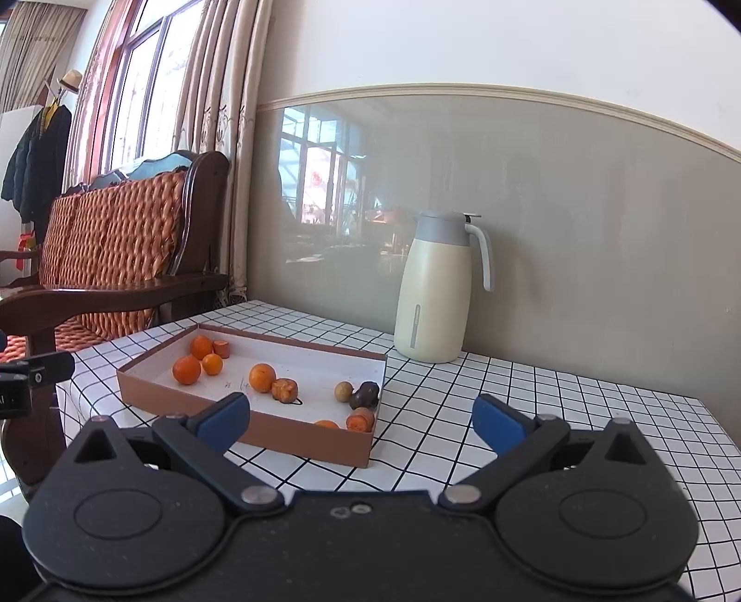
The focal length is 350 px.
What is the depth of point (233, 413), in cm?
10.9
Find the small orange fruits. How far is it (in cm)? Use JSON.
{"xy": [186, 369], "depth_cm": 43.9}
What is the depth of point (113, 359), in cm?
47.9
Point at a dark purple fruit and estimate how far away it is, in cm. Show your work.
Pixel: (365, 394)
Endpoints: (350, 395), (379, 396)
Apparent size = √((379 - 350)² + (396 - 395)²) = 29 px
Real size ≈ 3.7 cm
Depth = focal length × real size / apparent size = 350 × 3.7 / 29 = 44.7 cm
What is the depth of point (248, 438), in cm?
35.0
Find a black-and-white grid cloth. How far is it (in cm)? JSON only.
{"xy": [571, 395], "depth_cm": 52.0}
